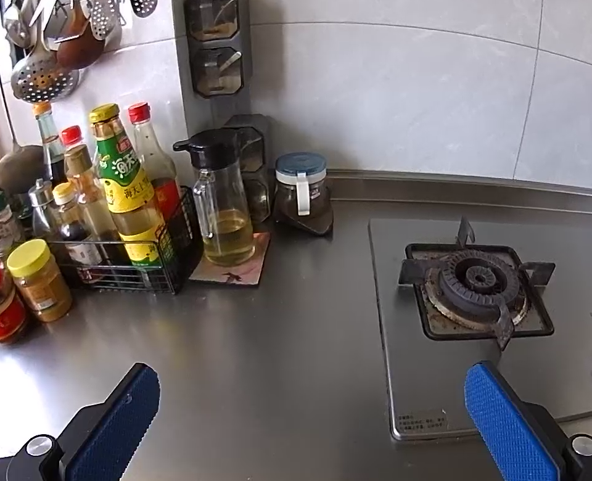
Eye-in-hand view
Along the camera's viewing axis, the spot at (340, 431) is 34.8 cm out.
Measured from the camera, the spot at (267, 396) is 38.7 cm away.
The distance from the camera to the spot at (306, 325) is 46.9 cm.
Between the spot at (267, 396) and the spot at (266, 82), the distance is 50.3 cm.
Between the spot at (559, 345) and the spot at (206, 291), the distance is 49.4 cm.
